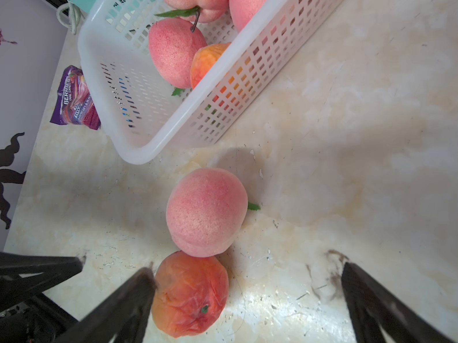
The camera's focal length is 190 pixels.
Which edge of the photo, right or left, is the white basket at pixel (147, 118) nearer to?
left
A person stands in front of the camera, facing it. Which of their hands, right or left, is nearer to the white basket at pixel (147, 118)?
right
